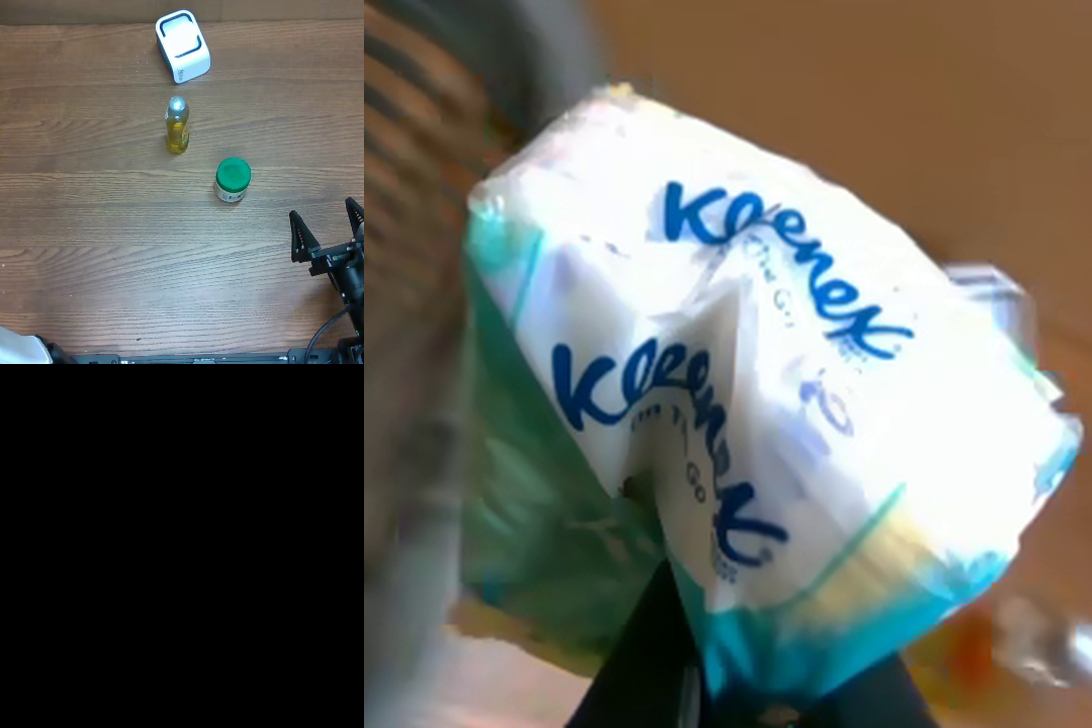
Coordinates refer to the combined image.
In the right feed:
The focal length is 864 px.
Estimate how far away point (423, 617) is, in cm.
19.0
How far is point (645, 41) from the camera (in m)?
0.55
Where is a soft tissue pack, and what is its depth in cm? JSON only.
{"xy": [764, 443], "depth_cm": 6.9}
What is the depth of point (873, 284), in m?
0.08
